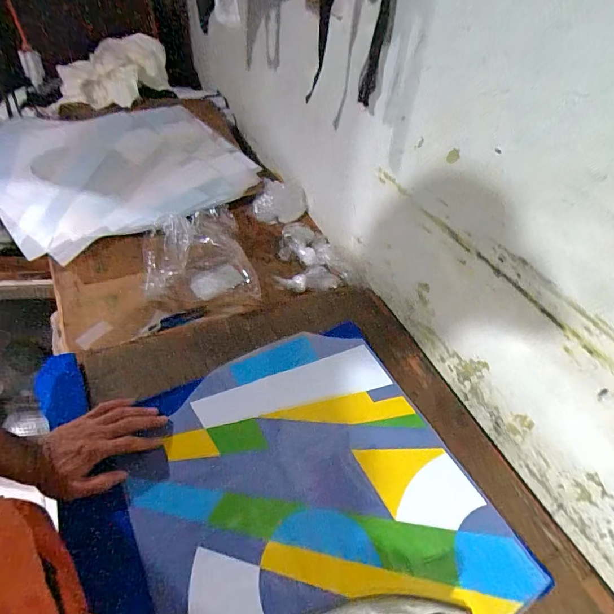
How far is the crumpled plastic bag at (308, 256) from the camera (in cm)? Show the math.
Endpoints: (275, 277), (347, 277)
True span ≈ 16.5 cm
Span in the image = 347 - 275 = 72 px
Focal length ≈ 390 px
Distance = focal length · true span / span in the image = 390 · 16.5 / 72 = 89.4 cm
